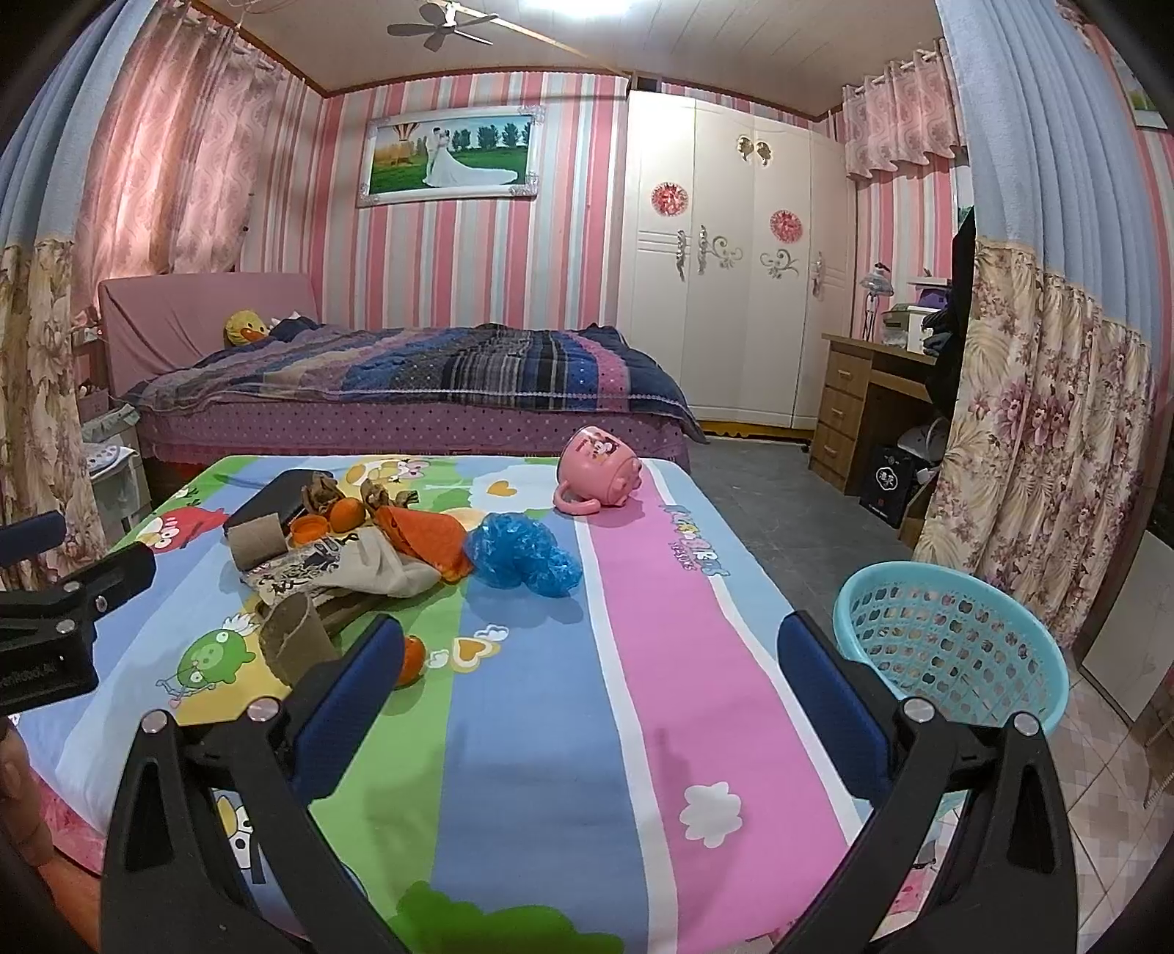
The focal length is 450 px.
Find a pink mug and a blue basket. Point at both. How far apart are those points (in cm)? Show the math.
Pink mug: pixel (601, 468), depth ≈ 47.1 cm
Blue basket: pixel (939, 634), depth ≈ 35.6 cm
Gap in the image plane ≈ 40.4 cm
Depth gap = 47.1 - 35.6 = 11.5 cm
Distance = √(gap in the image plane² + depth gap²) = √(40.4² + 11.5²) = 42.0 cm
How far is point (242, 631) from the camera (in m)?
0.252
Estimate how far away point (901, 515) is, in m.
1.576
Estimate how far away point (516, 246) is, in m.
2.789
